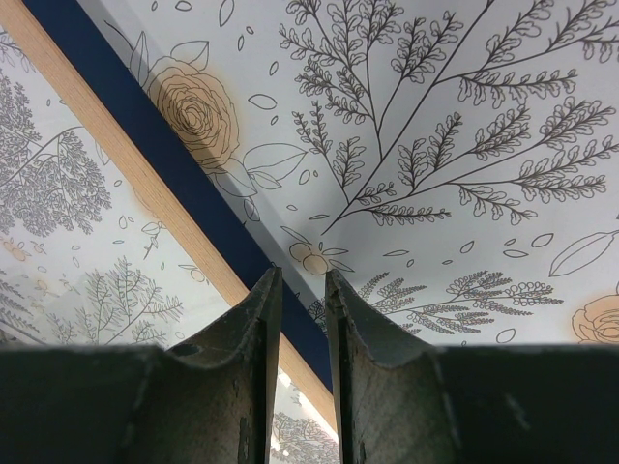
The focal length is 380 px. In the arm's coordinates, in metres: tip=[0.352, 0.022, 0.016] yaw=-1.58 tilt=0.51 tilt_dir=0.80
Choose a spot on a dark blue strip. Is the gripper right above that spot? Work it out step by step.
Dark blue strip: at (63, 18)
Where the gripper would land: (308, 269)
Error right in the image ≈ -0.085 m
Error up in the image ≈ 0.089 m
Image right, in the arm's axes = (cos(yaw), sin(yaw)) = (cos(-1.58), sin(-1.58)) = (-0.009, -1.000)
Image up, in the arm's axes = (-sin(yaw), cos(yaw)) = (1.000, -0.009)
Move = error right × image right + error up × image up = -0.085 × (-0.009, -1.000) + 0.089 × (1.000, -0.009) = (0.090, 0.084) m
New position = tip + move = (0.352, 0.022) + (0.090, 0.084) = (0.442, 0.106) m
Distance to move = √(0.090² + 0.084²) = 0.123 m
Lined up (within 0.02 m)? 0.123 ≥ 0.02, so no
